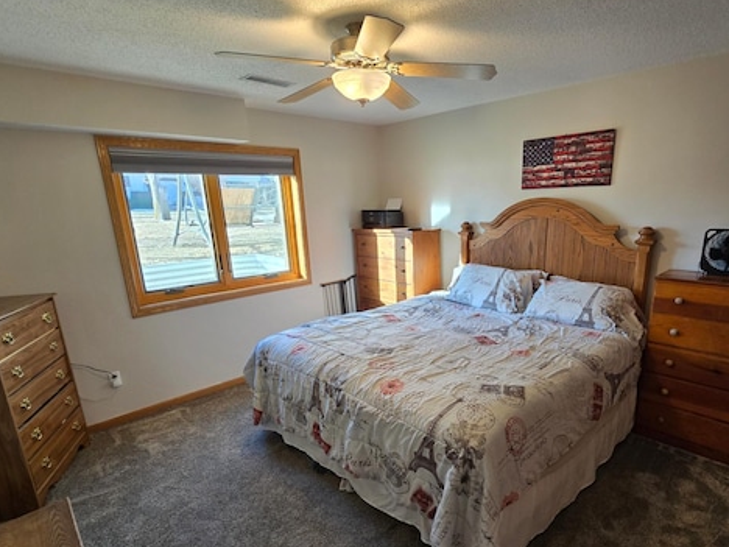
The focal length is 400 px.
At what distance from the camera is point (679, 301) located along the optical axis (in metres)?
2.15

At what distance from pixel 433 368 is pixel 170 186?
2592 millimetres

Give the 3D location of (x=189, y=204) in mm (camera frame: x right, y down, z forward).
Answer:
(-1380, -530, 3495)

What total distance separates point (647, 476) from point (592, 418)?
0.57 meters

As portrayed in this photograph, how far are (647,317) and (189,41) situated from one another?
126 inches

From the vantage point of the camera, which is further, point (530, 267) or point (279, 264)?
point (279, 264)

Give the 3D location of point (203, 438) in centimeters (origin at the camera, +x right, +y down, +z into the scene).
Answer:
(-108, 114, 280)

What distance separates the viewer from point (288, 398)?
7.85 ft

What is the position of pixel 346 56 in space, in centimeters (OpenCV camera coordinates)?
(-6, -95, 189)

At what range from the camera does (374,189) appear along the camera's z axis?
4544mm

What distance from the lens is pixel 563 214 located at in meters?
3.00

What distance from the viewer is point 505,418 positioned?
4.95 feet

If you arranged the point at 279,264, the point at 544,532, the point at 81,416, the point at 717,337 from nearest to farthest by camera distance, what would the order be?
the point at 544,532, the point at 717,337, the point at 81,416, the point at 279,264

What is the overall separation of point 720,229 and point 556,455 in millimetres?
1786

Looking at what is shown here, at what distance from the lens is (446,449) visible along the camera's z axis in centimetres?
148

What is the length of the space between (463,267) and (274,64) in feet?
6.65

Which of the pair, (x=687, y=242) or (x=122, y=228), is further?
(x=122, y=228)

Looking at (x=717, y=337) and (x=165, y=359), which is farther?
(x=165, y=359)

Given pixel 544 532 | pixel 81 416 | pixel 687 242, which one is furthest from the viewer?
pixel 81 416

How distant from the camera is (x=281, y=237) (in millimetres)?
4015

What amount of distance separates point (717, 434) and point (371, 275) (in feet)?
9.96

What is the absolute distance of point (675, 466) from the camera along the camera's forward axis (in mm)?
2038

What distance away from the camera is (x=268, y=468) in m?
2.41
